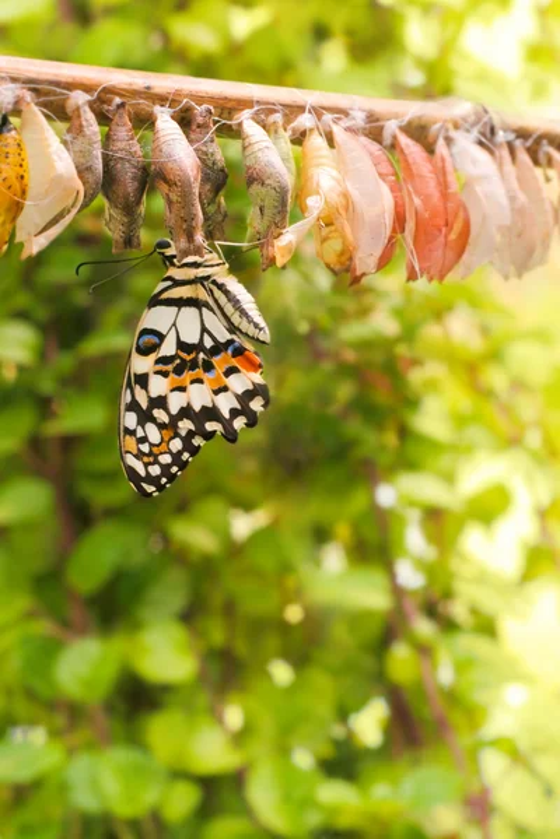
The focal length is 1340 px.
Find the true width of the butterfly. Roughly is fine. ~29 mm
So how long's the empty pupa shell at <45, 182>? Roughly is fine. ~27 mm
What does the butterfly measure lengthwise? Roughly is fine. ~49 mm
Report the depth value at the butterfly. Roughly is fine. ~272 mm
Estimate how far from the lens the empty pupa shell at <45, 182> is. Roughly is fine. ~240 mm
